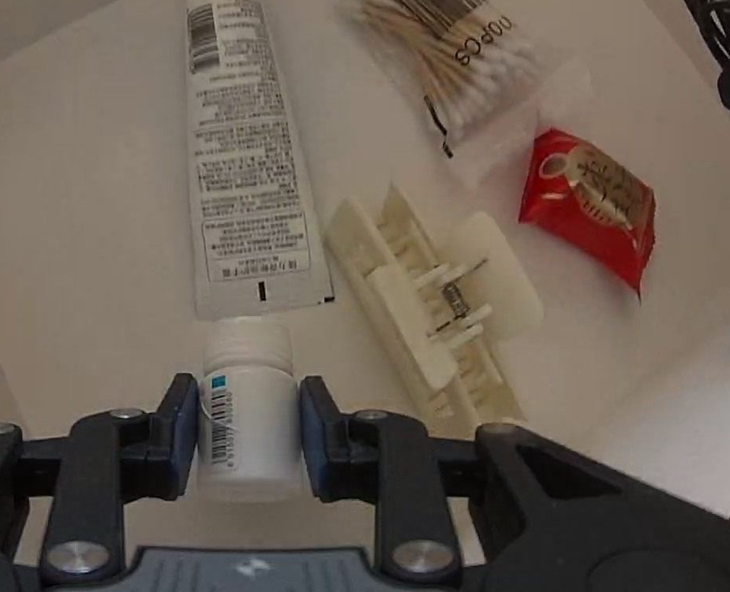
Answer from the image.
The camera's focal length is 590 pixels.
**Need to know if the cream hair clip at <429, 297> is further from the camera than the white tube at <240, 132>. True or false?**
false

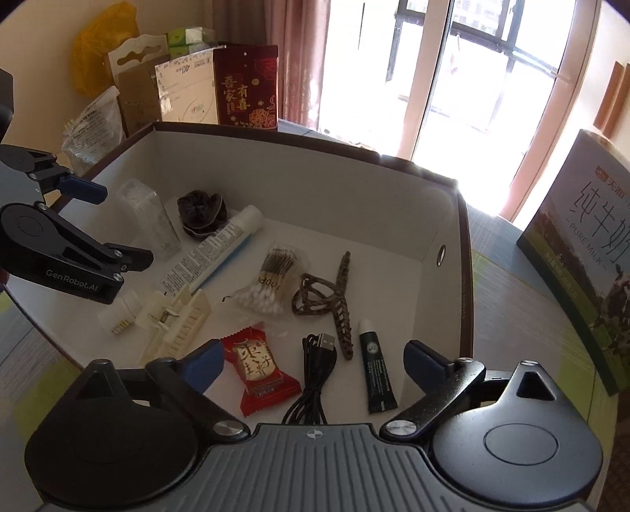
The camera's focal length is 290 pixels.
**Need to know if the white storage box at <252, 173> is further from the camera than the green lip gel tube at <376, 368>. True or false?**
true

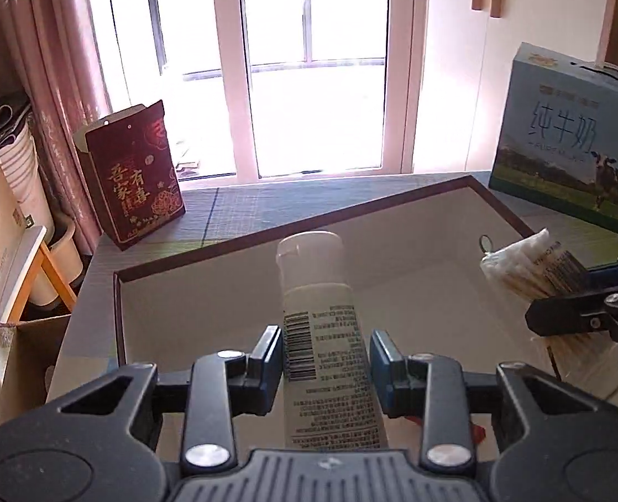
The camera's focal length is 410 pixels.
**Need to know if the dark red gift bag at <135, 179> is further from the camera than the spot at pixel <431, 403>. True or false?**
true

